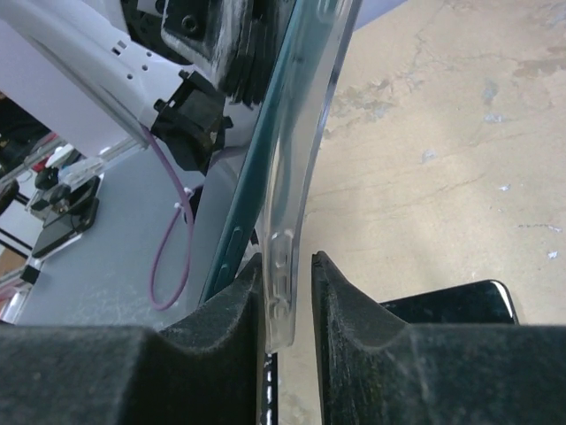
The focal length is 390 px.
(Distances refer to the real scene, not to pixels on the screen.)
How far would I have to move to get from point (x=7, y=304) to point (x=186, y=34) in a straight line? 76.9 centimetres
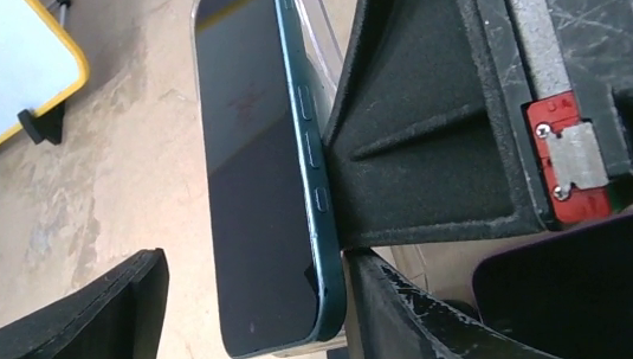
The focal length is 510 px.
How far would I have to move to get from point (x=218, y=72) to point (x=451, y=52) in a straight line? 9.8 centimetres
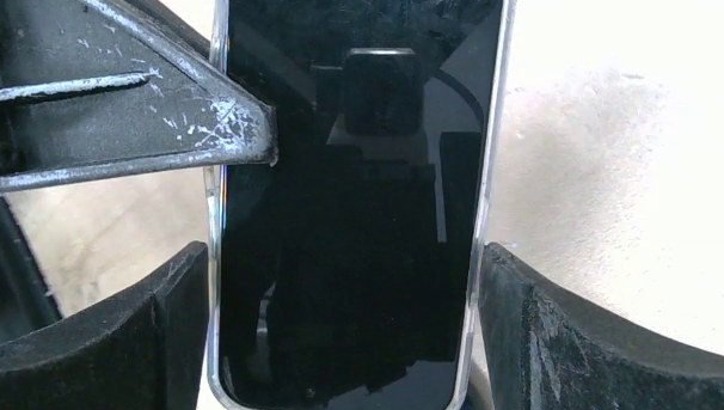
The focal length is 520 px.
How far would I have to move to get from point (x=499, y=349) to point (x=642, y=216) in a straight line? 9.5 centimetres
